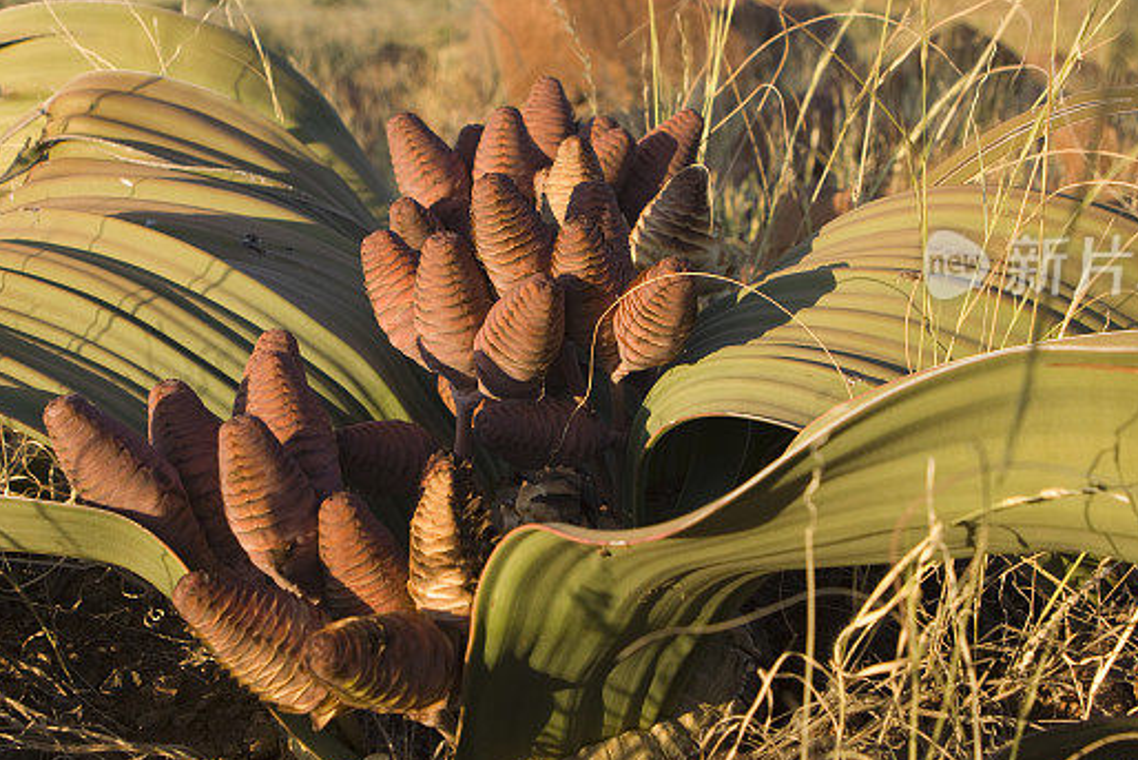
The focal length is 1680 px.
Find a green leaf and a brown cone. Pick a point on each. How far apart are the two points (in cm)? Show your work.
Green leaf: pixel (118, 271), depth ≈ 70.5 cm
Brown cone: pixel (269, 506), depth ≈ 54.1 cm
Offset across the image ≈ 11.6 cm
Depth offset = 70.5 − 54.1 = 16.4 cm
Straight-line distance = √(offset across the image² + depth offset²) = √(11.6² + 16.4²) = 20.1 cm
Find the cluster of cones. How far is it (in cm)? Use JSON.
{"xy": [297, 535], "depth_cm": 55.4}
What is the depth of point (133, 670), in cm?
70.1
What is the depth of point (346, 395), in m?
0.687
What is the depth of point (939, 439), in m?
0.498
